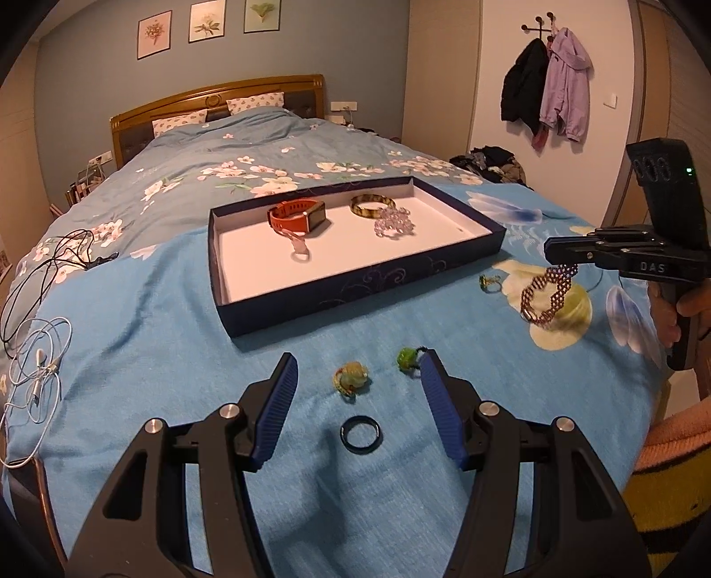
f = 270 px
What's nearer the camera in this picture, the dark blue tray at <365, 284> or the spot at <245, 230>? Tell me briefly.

The dark blue tray at <365, 284>, it seems.

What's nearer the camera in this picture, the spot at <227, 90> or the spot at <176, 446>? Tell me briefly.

The spot at <176, 446>, it seems.

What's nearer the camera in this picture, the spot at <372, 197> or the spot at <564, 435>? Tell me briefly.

The spot at <564, 435>, it seems.

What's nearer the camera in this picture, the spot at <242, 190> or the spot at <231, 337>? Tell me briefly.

The spot at <231, 337>, it seems.

